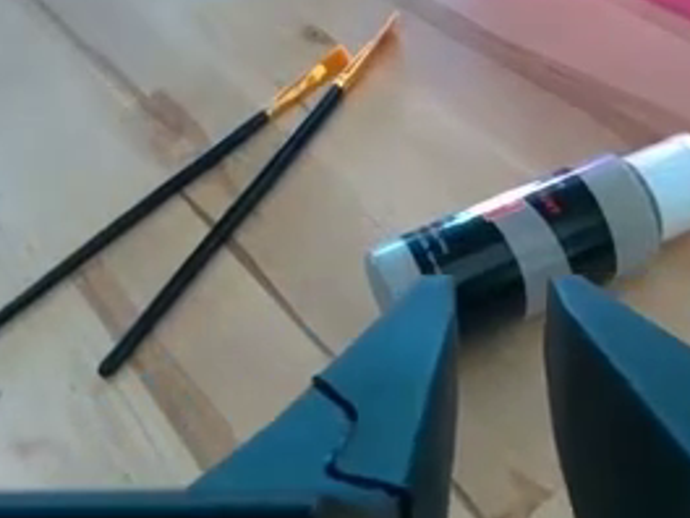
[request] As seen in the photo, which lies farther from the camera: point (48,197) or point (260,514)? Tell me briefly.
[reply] My answer is point (48,197).
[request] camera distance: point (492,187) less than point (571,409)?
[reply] no
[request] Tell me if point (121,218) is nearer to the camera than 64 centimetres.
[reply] yes
